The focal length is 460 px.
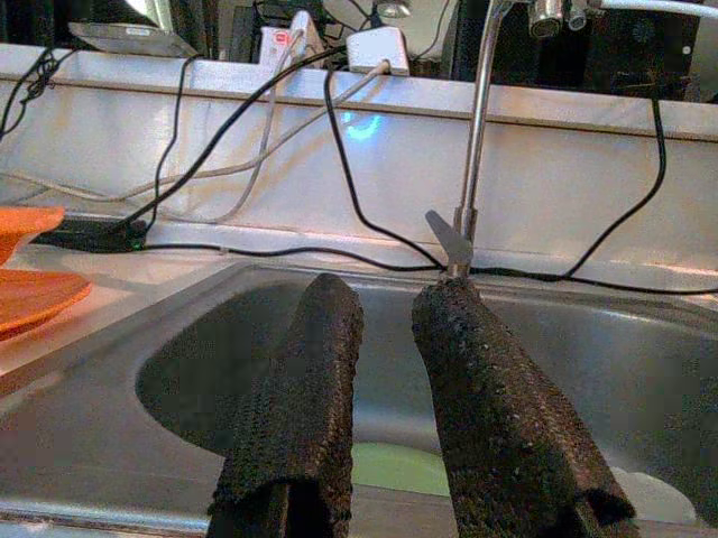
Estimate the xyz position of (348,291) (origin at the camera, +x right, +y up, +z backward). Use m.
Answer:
(-0.002, -0.006, -0.102)

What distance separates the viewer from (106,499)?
0.13 meters

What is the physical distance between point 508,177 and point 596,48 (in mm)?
202

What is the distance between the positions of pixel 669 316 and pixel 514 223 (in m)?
0.20

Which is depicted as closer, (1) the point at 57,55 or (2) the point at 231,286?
(2) the point at 231,286

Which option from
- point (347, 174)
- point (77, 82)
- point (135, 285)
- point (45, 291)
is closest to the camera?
point (45, 291)

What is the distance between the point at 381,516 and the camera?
126 mm

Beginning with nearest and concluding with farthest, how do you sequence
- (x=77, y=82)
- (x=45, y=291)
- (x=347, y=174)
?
(x=45, y=291), (x=347, y=174), (x=77, y=82)

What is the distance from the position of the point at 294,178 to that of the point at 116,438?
0.45 m

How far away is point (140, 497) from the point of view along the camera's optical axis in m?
0.13

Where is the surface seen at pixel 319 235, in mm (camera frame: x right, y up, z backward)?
(-52, 39, -585)

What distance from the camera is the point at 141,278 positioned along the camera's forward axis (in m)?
0.42

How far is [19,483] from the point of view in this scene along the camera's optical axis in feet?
0.44

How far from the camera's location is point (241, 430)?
6.3cm

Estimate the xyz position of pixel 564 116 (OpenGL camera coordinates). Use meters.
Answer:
(0.246, 0.179, -0.529)

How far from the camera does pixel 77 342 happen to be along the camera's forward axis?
24.9 centimetres

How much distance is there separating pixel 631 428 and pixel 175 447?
1.526 ft

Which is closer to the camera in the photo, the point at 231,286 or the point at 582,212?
the point at 231,286

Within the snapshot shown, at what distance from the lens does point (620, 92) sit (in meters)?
0.56

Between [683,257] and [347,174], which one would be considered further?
[683,257]

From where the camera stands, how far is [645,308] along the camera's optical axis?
0.49 m

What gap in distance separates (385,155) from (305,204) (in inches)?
4.75

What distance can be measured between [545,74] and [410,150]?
0.757 ft
